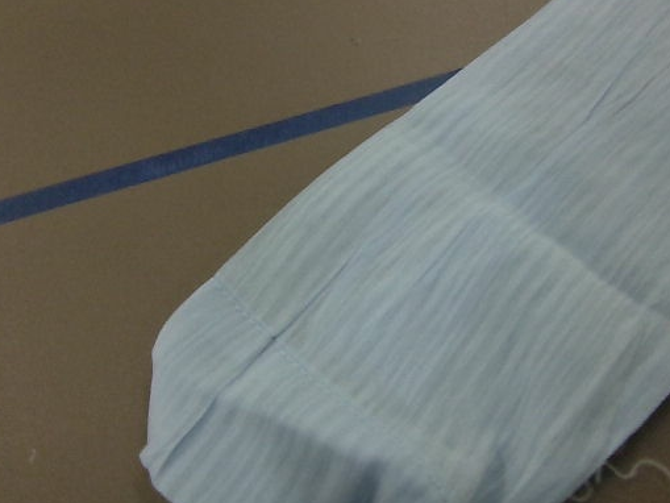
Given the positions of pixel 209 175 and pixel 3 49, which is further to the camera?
pixel 3 49

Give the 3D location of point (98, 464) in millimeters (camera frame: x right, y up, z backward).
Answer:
(-66, -59, -174)

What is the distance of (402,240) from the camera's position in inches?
7.81

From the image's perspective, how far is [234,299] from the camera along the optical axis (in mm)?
192

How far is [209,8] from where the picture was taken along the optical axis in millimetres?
253

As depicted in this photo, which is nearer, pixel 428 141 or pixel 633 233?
pixel 633 233

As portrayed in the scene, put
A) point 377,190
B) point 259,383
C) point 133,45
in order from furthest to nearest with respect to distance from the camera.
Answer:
1. point 133,45
2. point 377,190
3. point 259,383

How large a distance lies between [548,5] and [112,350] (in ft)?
0.691

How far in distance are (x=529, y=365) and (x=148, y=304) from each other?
4.65 inches

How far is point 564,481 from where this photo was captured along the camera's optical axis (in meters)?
0.164

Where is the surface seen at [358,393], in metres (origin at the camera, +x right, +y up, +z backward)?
(0.007, -0.040, -0.176)

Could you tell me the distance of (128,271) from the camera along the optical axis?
201 millimetres

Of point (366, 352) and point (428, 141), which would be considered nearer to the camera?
point (366, 352)

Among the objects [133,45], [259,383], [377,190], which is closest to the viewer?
[259,383]

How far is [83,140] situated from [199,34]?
0.063 m

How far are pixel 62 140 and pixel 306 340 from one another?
0.391ft

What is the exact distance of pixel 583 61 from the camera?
231 millimetres

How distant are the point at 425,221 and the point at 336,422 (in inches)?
2.79

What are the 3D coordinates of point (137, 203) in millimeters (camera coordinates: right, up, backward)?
(-67, 16, -212)

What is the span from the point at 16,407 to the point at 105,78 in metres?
0.125

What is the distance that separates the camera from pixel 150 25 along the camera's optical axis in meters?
0.250

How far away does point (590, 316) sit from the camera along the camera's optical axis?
0.183 m

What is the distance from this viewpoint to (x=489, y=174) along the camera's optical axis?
0.682ft
